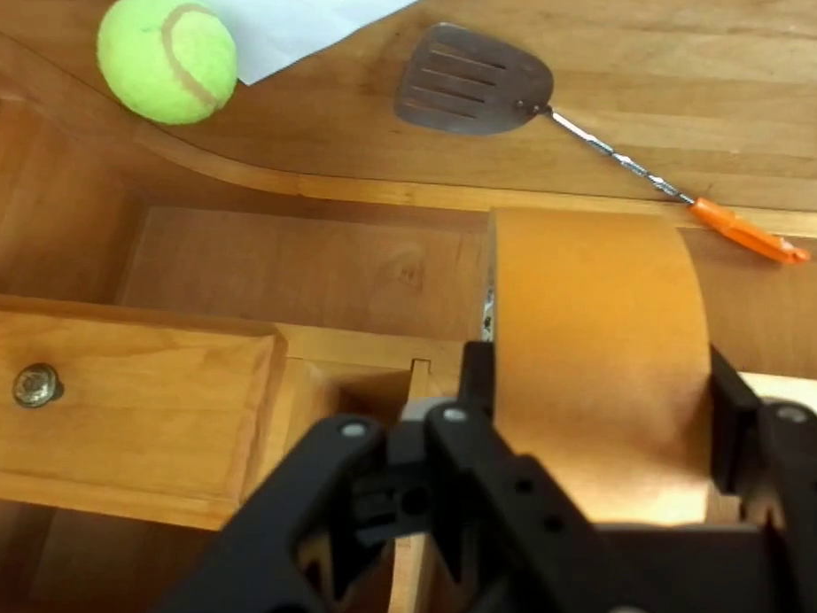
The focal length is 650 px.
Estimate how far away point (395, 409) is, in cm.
43.7
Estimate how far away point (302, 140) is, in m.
0.44
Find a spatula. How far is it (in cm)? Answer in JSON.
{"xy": [477, 86], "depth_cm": 33.4}
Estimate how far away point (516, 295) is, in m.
0.15
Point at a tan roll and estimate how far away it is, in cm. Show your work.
Pixel: (603, 360)
Edges: (496, 366), (709, 366)
Span in the image = 709 - 496 = 213 px
True span ≈ 4.8 cm
Depth = focal length × true span / span in the image = 650 × 4.8 / 213 = 14.6 cm
